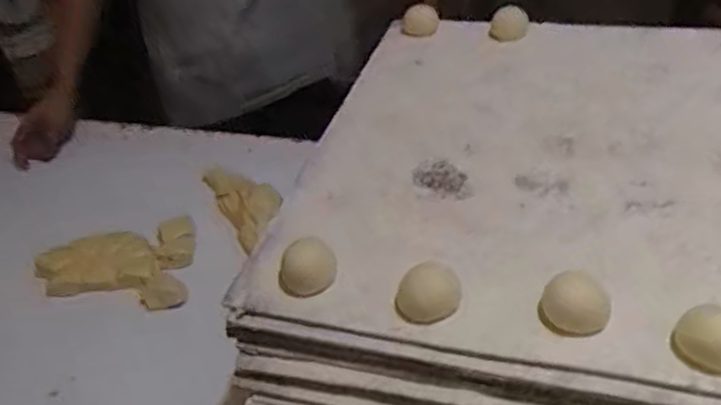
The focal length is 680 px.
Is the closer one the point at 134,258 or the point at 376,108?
the point at 376,108

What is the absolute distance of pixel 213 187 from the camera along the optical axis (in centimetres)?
104.4

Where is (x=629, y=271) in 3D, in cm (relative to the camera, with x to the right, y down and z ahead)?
(21.5, 5.5, 54.0)

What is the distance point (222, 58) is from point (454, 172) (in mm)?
775

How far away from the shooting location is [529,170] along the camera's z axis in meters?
0.66

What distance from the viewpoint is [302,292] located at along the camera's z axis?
556mm

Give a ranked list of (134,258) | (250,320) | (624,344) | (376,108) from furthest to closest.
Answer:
(134,258) > (376,108) > (250,320) > (624,344)

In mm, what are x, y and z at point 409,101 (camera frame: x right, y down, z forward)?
(56, -115, 768)

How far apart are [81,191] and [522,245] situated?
32.77 inches

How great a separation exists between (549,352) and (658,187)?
227mm

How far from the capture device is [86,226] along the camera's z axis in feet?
3.69

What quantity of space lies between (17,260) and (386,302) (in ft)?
2.65

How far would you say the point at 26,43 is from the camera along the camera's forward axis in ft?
5.45

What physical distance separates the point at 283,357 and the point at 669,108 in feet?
1.61

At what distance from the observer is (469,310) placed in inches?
20.85

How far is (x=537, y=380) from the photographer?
1.633 feet

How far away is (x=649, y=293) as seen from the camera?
52.0cm

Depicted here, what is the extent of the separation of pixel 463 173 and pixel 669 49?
34.2 cm

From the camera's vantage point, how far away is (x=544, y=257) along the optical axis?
0.57 metres

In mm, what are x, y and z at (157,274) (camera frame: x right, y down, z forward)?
(-262, 93, 873)

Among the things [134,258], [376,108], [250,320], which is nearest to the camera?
[250,320]

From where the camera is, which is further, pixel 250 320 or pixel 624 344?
pixel 250 320

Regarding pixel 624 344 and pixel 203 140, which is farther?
pixel 203 140
